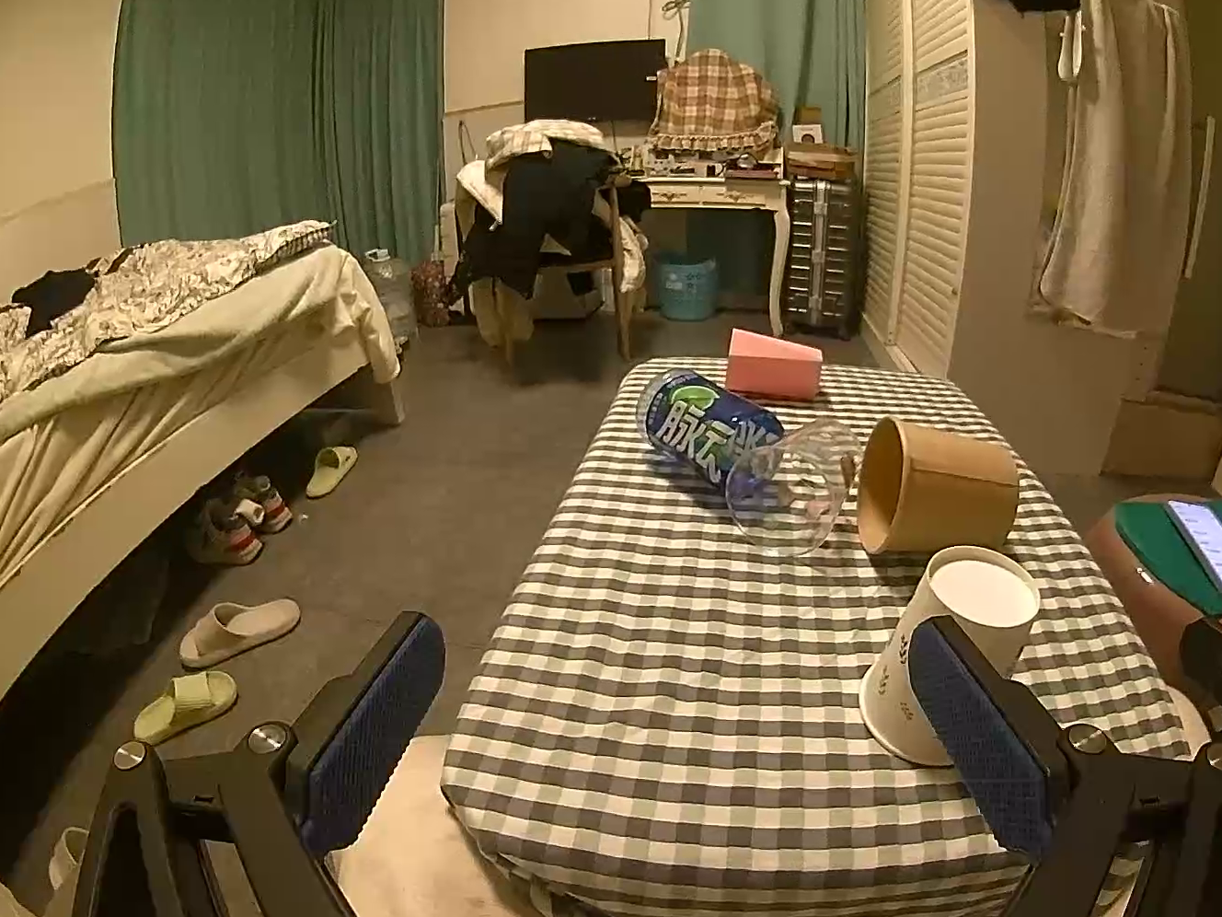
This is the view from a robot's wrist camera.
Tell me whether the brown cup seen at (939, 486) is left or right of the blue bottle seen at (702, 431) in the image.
right
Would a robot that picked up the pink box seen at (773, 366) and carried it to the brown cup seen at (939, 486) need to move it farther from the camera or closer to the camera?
closer
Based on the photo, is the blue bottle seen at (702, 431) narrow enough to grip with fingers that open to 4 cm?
no
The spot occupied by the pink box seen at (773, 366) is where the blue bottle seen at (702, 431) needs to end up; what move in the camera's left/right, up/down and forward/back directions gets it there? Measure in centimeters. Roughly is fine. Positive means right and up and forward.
8, 7, 16
